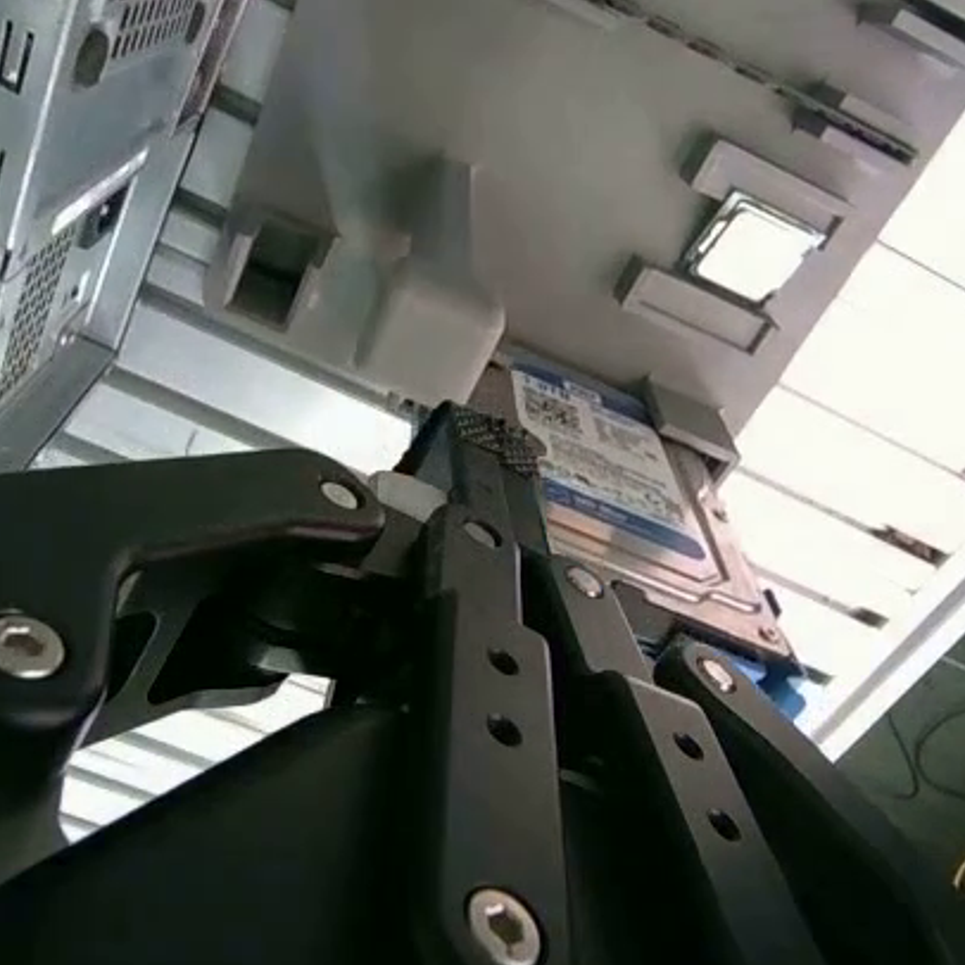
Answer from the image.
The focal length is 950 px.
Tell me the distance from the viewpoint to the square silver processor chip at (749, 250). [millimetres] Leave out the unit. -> 332
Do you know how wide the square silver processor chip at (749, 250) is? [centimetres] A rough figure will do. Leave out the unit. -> 4
